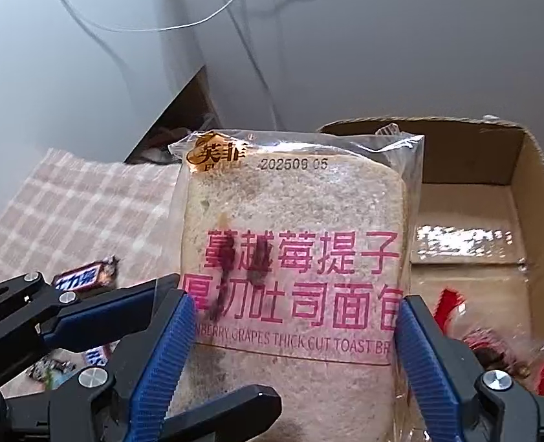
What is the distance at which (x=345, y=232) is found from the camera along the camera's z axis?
0.398 feet

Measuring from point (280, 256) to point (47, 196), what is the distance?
0.406 m

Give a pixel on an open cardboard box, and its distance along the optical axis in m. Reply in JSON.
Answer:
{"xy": [540, 202], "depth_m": 0.215}

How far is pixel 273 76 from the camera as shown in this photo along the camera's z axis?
0.734 metres

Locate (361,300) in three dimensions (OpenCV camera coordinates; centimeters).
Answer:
(2.6, 2.4, 11.5)

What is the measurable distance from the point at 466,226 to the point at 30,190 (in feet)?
1.581

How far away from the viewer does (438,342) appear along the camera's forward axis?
89mm

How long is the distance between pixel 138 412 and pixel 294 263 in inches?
2.64

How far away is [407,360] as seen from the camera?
0.330 ft

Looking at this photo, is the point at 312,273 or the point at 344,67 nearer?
the point at 312,273

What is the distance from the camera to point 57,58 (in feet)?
1.556

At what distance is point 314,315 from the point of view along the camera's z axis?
118 mm

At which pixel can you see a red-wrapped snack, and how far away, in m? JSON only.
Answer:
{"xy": [500, 345], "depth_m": 0.185}

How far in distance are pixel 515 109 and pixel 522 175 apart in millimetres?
427

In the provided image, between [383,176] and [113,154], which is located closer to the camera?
[383,176]

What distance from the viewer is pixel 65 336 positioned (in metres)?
0.128

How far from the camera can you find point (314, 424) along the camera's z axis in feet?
0.364

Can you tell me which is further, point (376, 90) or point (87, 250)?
point (376, 90)

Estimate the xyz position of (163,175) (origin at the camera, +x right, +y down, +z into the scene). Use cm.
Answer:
(-10.9, -4.5, 38.8)
